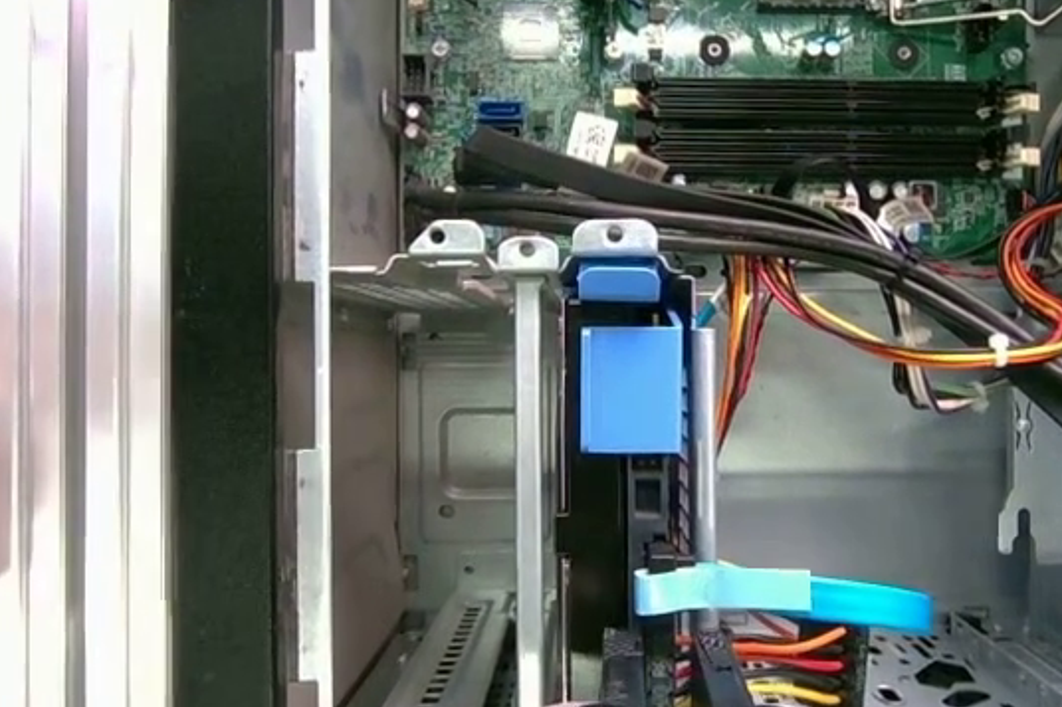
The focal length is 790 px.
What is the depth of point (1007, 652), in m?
0.280
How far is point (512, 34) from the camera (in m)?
0.300
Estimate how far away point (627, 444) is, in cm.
16.0
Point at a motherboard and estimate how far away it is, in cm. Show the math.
Location: (692, 8)
Edge pixels: (403, 58), (1025, 64)
Size in the image = √((1025 - 403)² + (64 - 58)²) = 622 px
Physical size ≈ 24.2 cm
Depth = focal length · physical size / size in the image = 790 · 24.2 / 622 = 30.7 cm
